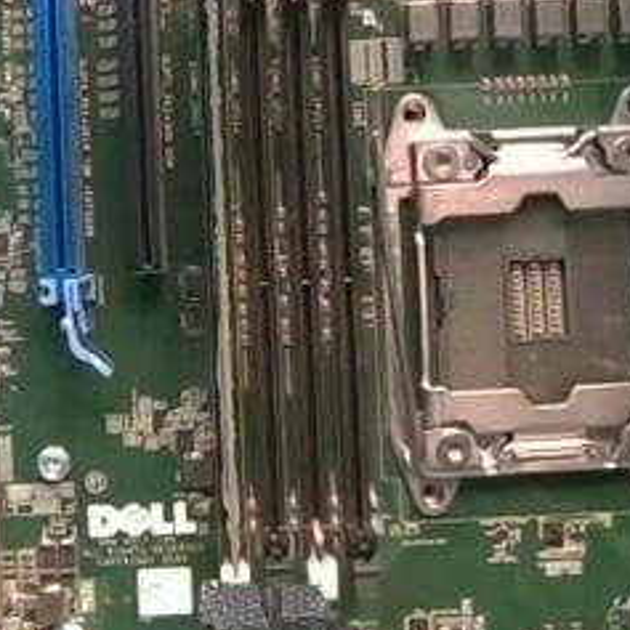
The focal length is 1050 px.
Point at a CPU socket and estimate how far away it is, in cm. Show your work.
Position in the image: (530, 261)
Opposite edges: (530, 131), (546, 471)
Span in the image = √((546 - 530)² + (471 - 131)²) = 340 px
Physical span ≈ 8.4 cm
Depth = focal length × physical span / span in the image = 1050 × 8.4 / 340 = 25.9 cm
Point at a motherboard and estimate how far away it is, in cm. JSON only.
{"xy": [301, 150], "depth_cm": 26.2}
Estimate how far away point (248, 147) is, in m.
0.262
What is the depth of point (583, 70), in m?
0.263
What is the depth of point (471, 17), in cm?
25.9
